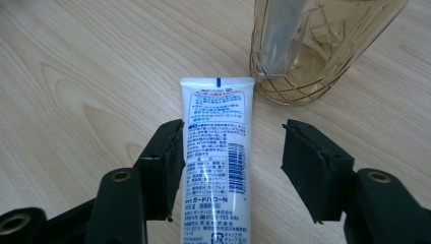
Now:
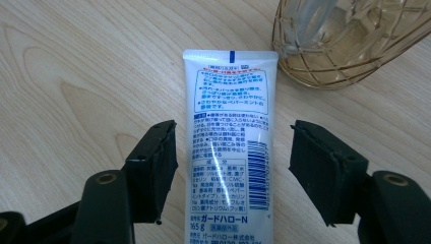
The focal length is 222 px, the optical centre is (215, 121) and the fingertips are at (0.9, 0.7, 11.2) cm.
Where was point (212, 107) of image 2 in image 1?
[202, 119]
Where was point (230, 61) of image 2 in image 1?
[217, 86]
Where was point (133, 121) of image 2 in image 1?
[141, 134]
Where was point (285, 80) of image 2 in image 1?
[261, 99]
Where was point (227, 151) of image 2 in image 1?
[212, 151]
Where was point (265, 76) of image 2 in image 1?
[244, 96]
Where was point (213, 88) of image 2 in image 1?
[203, 106]
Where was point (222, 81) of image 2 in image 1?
[210, 101]
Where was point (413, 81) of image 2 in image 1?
[362, 97]
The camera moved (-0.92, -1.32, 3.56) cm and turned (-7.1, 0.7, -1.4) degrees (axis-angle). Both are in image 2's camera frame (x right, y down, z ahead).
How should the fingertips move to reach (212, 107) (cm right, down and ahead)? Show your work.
In image 1: (202, 119)
Lens distortion: small
With the camera's turn undone = (202, 119) rotated by (7.1, -0.7, 1.4) degrees = (200, 91)
Parallax in y = 91 - 107 = -16 px
Pixels from centre = 91 - 121 = -30 px
Depth = (focal length * move down - pixels from centre * move ahead) / parallax = (222 * (-1.32) - (-30) * 3.56) / (-16) = (-293.04 - (-106.8)) / (-16) = -186.24 / (-16) = 11.6 cm
Right of the camera = (x - centre x) * depth / focal length = (212 - 215) * 11.6 / 222 = -0.2 cm
Down from the camera = (y - centre y) * depth / focal length = (107 - 121) * 11.6 / 222 = -0.7 cm
Offset = (right, down, depth) - fingertips = (-0.2, -0.7, 11.6) - (0.9, 0.7, 11.2) = (-1.1, -1.4, 0.4) cm
Is that point where the fingertips would close? maybe
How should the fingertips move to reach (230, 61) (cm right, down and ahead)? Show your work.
In image 1: (217, 86)
Lens distortion: small
With the camera's turn undone = (217, 86) rotated by (7.1, -0.7, 1.4) degrees = (216, 57)
Parallax in x = 216 - 230 = -14 px
Pixels from centre = 216 - 215 = 1 px
Depth = (focal length * move right - pixels from centre * move ahead) / parallax = (222 * (-0.92) - 1 * 3.56) / (-14) = (-204.24 - 3.56) / (-14) = -207.8 / (-14) = 14.8 cm
Right of the camera = (x - centre x) * depth / focal length = (230 - 215) * 14.8 / 222 = 1.0 cm
Down from the camera = (y - centre y) * depth / focal length = (61 - 121) * 14.8 / 222 = -4.0 cm
Offset = (right, down, depth) - fingertips = (1.0, -4.0, 14.8) - (0.9, 0.7, 11.2) = (0.1, -4.7, 3.6) cm
Is that point where the fingertips would close? no
